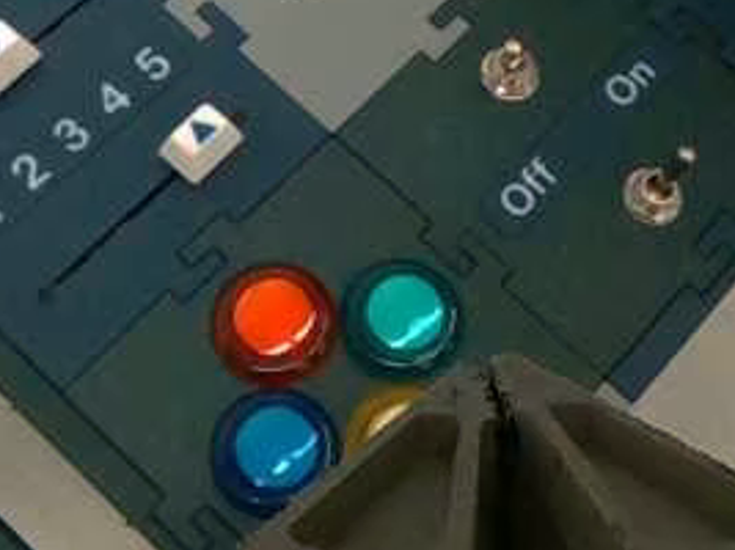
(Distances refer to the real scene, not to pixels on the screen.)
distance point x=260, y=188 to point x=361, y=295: 4.1 cm
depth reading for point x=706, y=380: 41.1 cm
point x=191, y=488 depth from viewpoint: 30.1 cm
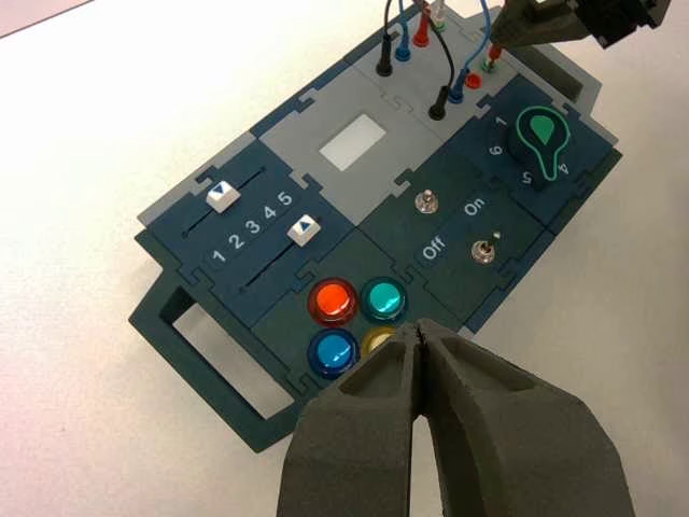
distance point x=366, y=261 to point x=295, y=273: 4.8 cm
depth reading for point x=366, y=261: 32.0 cm
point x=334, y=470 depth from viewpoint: 7.0 cm
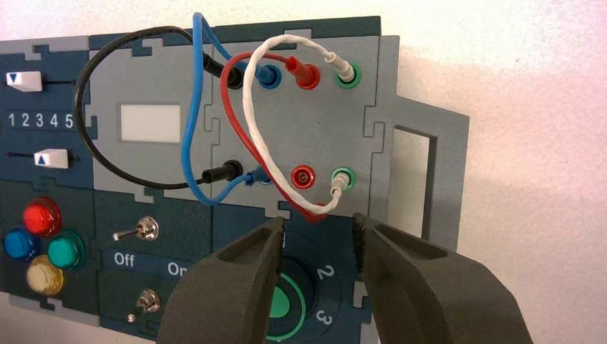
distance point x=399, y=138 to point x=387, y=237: 14.9 cm
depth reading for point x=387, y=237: 10.8 cm
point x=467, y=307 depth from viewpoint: 7.1 cm
